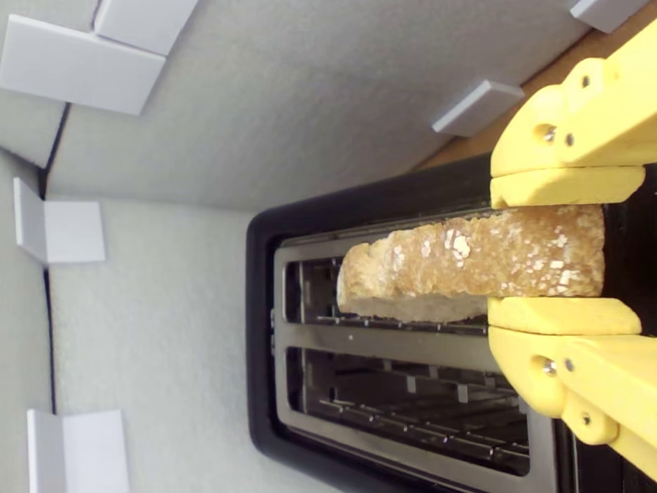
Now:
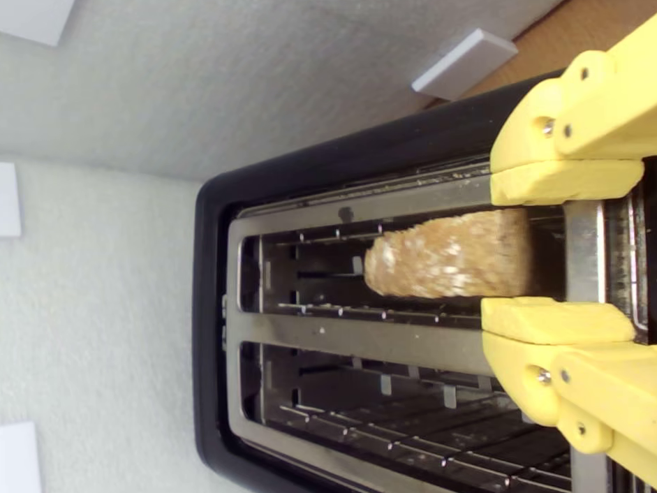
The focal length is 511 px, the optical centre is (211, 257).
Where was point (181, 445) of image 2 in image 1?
[237, 434]
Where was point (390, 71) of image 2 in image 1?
[411, 117]
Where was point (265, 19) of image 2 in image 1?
[302, 85]
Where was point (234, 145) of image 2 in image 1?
[278, 180]
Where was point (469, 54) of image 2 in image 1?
[481, 100]
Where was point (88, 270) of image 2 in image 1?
[158, 288]
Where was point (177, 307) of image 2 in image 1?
[231, 319]
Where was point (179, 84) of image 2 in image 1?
[231, 136]
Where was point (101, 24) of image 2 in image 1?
[172, 97]
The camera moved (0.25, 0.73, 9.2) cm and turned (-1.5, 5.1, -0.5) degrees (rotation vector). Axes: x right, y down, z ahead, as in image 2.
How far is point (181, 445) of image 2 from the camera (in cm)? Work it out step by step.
Match in image 1: (237, 434)
Lens distortion: small
Without the rotation = (237, 434) rotated by (1.5, -5.1, 0.5) degrees = (190, 419)
Disparity in y = 419 - 445 = -26 px
Pixels from centre = 419 - 257 = 162 px
Depth = (focal length * move down - pixels from centre * move ahead) / disparity = (511 * 0.73 - 162 * 9.2) / (-26) = (373.03 - 1490.4) / (-26) = -1117.37 / (-26) = 43.0 cm
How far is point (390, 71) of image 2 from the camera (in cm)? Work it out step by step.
Match in image 1: (411, 117)
Lens distortion: small
Without the rotation = (411, 117) rotated by (1.5, -5.1, 0.5) degrees = (363, 108)
Disparity in y = 108 - 71 = 37 px
Pixels from centre = 108 - 257 = -149 px
Depth = (focal length * move down - pixels from centre * move ahead) / disparity = (511 * 0.73 - (-149) * 9.2) / 37 = (373.03 - (-1370.8)) / 37 = 1743.83 / 37 = 47.1 cm
